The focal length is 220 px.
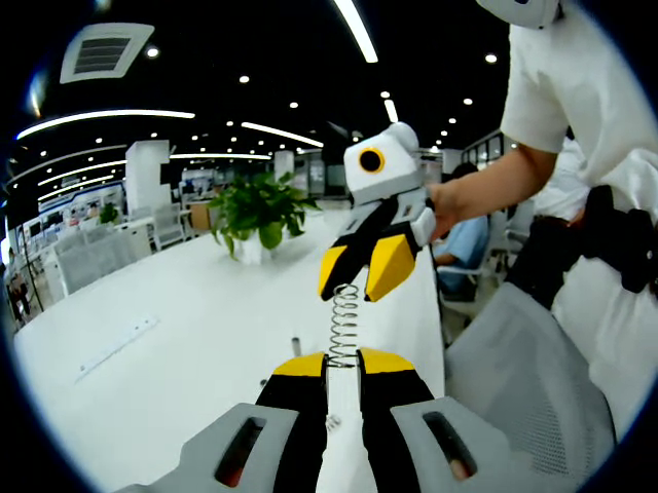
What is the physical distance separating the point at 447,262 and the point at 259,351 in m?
1.041

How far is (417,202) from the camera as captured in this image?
18.0cm

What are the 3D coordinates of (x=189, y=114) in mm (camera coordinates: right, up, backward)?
(-2856, 2628, -2848)

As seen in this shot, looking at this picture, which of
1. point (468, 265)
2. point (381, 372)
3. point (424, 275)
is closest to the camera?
point (381, 372)

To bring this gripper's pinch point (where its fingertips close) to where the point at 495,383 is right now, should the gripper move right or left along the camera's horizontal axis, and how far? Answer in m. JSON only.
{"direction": "right", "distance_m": 0.196}

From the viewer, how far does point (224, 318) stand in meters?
0.404

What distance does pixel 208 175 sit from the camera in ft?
16.962

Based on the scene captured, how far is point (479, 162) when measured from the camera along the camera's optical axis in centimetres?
444.8

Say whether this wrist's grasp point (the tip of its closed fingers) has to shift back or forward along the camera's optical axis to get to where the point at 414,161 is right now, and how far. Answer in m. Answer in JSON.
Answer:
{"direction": "forward", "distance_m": 0.079}

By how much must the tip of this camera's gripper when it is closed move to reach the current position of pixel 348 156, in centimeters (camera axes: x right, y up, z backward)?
(0.7, 15.7, -9.8)

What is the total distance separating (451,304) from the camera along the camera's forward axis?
115.7 centimetres

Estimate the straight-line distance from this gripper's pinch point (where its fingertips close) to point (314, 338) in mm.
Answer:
274

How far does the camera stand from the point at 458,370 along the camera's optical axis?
263 millimetres

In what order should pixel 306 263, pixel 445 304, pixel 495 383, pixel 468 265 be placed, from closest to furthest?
pixel 495 383 → pixel 306 263 → pixel 468 265 → pixel 445 304

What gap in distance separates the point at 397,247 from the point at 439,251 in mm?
1176

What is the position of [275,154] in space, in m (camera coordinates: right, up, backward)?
(-1.642, 2.512, -5.133)

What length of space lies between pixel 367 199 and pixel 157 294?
0.632m

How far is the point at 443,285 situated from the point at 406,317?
83.6 centimetres

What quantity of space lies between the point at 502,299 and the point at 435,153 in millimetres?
6177

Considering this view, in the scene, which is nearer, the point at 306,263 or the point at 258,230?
the point at 258,230

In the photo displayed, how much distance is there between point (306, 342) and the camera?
35.8 centimetres

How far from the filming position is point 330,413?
0.221m

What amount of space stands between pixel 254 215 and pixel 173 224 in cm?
269.4

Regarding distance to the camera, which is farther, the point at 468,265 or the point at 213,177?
the point at 213,177

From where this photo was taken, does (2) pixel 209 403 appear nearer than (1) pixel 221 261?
Yes

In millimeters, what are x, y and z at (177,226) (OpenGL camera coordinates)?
(-2232, 339, -2420)

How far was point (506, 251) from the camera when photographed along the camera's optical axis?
62.83 inches
